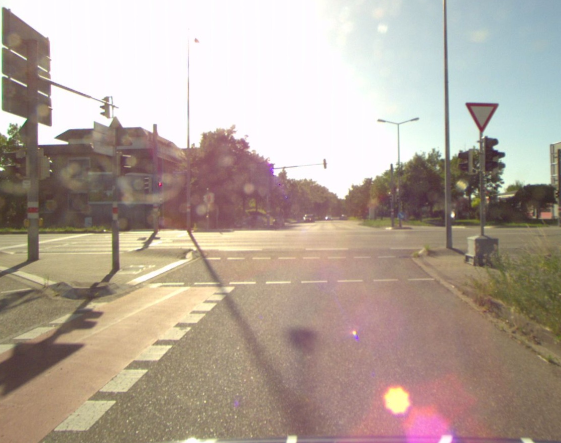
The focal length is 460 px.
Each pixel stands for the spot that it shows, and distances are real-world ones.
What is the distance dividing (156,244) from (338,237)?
830cm

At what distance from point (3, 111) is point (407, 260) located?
464 inches

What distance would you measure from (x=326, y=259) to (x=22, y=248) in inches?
473

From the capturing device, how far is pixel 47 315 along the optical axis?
7.31 meters

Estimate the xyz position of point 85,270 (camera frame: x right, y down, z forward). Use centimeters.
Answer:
(-491, 122, 1174)

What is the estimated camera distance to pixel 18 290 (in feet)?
31.1

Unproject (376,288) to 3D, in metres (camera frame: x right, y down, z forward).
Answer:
(1.91, 1.31, 8.96)

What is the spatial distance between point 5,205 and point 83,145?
10.4 m

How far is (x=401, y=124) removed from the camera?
36.1 meters

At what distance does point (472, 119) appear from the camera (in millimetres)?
10763

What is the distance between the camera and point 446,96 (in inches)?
523

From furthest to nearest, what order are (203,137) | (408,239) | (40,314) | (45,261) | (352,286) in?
1. (203,137)
2. (408,239)
3. (45,261)
4. (352,286)
5. (40,314)

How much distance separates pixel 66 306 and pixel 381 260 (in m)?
8.48

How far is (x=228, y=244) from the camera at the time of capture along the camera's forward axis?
18532 millimetres

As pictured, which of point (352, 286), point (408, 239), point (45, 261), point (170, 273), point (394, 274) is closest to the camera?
point (352, 286)

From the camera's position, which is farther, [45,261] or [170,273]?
[45,261]

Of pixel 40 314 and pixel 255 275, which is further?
pixel 255 275

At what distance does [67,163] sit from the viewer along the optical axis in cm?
5149

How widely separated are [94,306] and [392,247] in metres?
11.8

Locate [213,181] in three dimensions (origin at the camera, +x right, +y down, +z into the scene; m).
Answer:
(-7.97, -4.96, 55.53)

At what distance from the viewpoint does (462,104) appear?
1072cm

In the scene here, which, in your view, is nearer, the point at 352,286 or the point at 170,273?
the point at 352,286

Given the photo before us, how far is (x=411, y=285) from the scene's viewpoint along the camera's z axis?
9.24 metres
